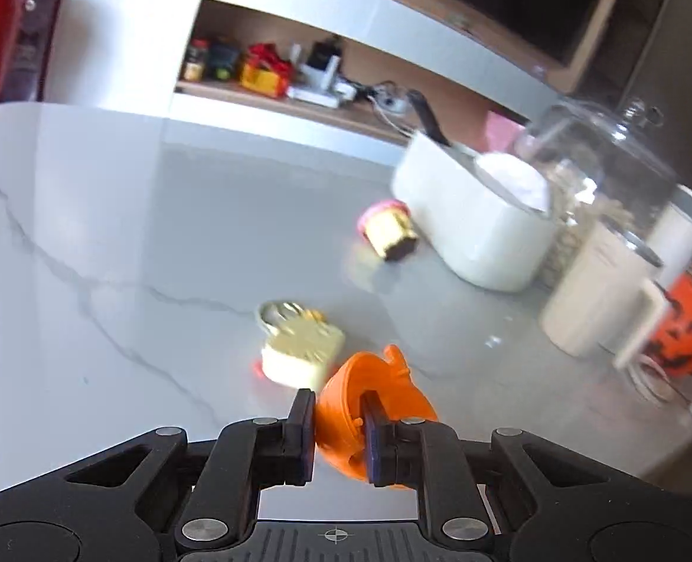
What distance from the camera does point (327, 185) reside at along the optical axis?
533mm

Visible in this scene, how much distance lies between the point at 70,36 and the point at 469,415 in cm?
142.7

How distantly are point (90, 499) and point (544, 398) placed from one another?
1.158 ft

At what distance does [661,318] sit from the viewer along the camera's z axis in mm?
339

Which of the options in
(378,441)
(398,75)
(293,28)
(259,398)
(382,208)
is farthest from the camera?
(398,75)

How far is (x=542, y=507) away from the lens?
62 mm

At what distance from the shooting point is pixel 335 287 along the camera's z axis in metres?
0.353

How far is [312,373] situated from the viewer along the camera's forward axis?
23.6cm

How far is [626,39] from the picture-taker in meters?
1.730

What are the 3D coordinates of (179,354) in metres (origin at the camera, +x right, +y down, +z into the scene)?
(-0.094, 0.041, 0.235)

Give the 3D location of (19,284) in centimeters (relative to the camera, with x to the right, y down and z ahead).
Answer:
(-20.2, 0.1, 22.0)

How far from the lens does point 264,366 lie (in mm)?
245

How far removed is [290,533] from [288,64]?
5.432 ft

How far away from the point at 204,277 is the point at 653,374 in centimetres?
50.8

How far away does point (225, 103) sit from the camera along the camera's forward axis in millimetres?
1334

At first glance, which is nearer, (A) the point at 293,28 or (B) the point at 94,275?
(B) the point at 94,275

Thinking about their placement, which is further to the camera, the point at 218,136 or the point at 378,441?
the point at 218,136

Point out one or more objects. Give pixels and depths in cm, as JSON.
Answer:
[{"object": "marble worktop", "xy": [67, 258], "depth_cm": 25.6}, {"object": "cream padlock", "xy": [300, 345], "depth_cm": 24.2}, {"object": "orange plastic shell", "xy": [340, 412], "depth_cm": 12.4}]
